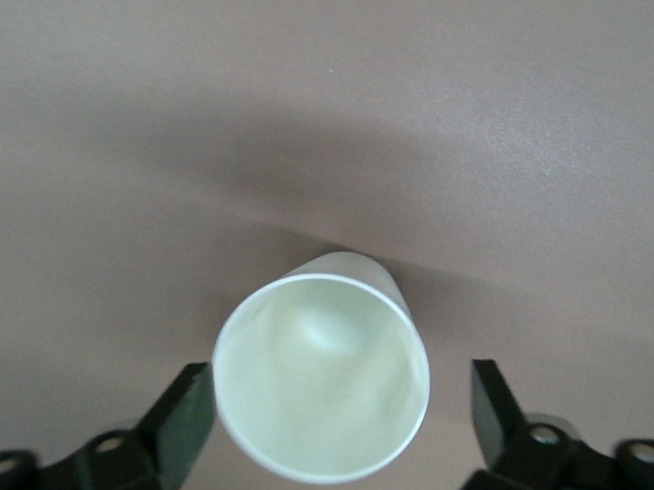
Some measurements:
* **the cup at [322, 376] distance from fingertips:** 0.062 metres.
